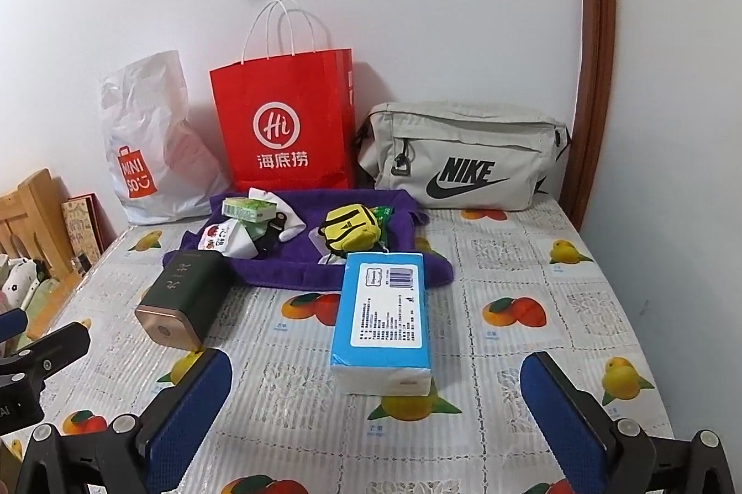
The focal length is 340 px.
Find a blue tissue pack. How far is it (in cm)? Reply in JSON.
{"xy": [380, 353], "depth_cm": 28.8}
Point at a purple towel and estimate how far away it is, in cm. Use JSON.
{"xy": [291, 266], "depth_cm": 41.9}
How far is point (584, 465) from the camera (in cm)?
6.1
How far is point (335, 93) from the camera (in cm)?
49.6
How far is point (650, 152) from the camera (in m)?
0.435
